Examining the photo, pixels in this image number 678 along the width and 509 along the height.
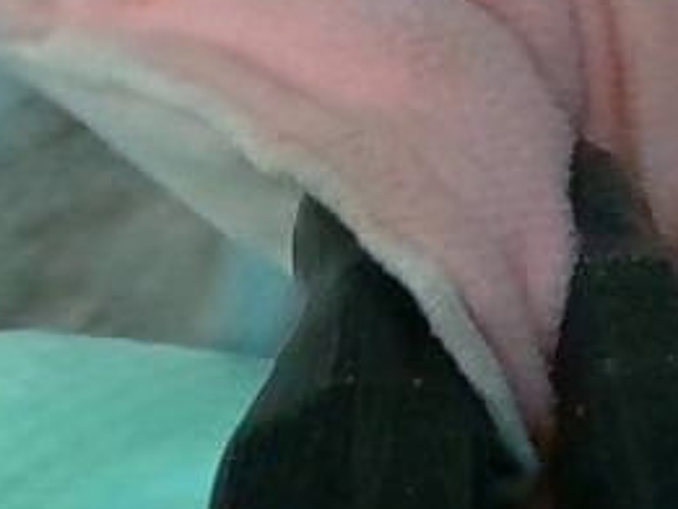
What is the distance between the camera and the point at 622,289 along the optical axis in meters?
0.068

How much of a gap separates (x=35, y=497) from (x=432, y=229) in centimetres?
56.9

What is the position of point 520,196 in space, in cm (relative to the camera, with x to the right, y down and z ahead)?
(1.2, -0.4, 7.0)

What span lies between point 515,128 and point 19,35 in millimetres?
54

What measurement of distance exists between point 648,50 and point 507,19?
0.71 inches

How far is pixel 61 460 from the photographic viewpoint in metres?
0.613

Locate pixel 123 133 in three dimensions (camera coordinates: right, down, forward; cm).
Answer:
(-2.0, -1.1, 10.0)

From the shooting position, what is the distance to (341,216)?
7.1 cm

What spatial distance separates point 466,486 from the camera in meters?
0.062

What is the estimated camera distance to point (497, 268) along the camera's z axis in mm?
68

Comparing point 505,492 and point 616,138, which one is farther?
point 616,138

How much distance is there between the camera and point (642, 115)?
3.72 inches

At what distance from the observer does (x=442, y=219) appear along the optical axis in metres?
0.068

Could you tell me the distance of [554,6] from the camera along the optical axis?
0.090 metres

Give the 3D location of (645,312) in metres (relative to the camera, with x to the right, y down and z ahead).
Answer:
(0.019, 0.004, 0.066)

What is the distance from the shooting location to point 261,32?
0.259 ft

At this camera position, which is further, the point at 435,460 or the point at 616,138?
the point at 616,138
